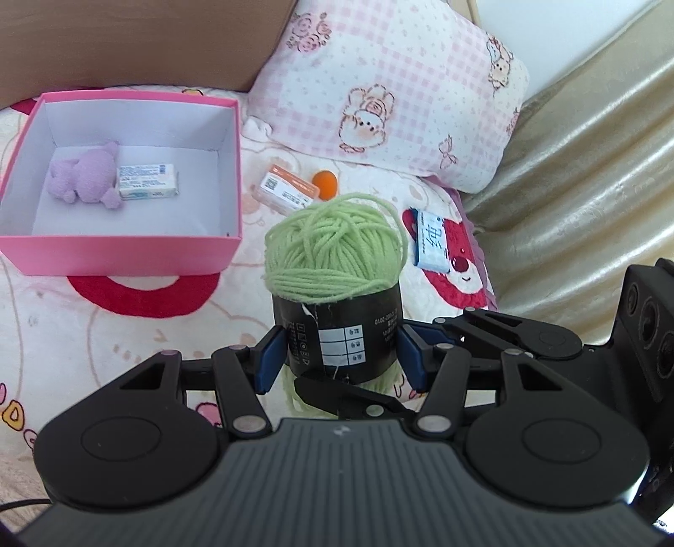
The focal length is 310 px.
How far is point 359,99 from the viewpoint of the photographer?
0.505 meters

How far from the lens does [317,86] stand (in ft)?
1.511

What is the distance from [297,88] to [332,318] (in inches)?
17.67

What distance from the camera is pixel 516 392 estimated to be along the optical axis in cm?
6.7

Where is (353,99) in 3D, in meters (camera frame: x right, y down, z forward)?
(0.022, -0.285, 0.500)

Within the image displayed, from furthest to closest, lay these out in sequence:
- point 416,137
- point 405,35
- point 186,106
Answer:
1. point 416,137
2. point 405,35
3. point 186,106

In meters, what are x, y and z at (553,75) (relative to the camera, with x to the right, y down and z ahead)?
(0.644, -0.564, 0.664)

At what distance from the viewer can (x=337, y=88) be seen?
475 mm

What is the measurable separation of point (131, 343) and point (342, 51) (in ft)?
1.702

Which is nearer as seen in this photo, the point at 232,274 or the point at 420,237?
the point at 232,274

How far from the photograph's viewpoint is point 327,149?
1.805 feet

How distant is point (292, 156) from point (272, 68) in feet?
0.528

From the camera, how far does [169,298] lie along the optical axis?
0.336m

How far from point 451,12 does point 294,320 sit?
0.654m

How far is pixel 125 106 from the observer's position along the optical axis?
0.294m

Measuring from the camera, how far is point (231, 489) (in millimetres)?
42

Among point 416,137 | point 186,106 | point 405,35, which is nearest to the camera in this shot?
point 186,106

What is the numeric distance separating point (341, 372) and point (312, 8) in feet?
1.706

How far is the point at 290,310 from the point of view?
130 mm

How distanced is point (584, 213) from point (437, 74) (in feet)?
1.824

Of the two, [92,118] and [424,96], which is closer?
[92,118]

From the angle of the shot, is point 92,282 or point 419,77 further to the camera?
point 419,77

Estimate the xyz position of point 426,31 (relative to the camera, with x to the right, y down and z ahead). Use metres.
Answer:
(0.161, -0.433, 0.460)
